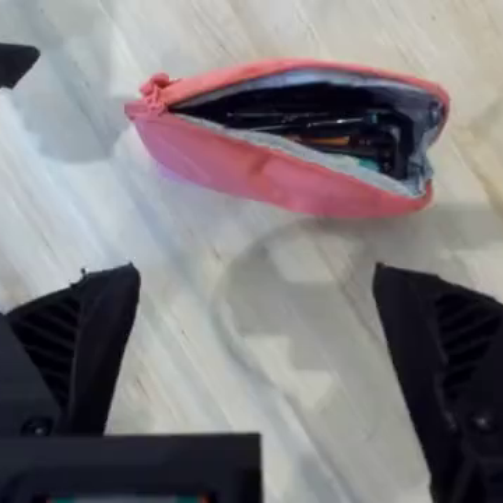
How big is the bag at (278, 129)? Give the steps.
Actual span ≈ 21.4 cm
Opposite edges: (128, 103), (425, 155)
Span in pixels = √((425 - 128)² + (155 - 103)²) = 302 px
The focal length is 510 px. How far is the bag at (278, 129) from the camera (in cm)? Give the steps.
Distance from the camera = focal length · actual span / span in pixels = 510 · 21.4 / 302 = 36.1 cm
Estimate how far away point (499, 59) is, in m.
0.39
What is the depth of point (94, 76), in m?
0.44
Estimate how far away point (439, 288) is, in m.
0.16
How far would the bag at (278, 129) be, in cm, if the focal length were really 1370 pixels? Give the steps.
Distance from the camera = focal length · actual span / span in pixels = 1370 · 21.4 / 302 = 97.1 cm
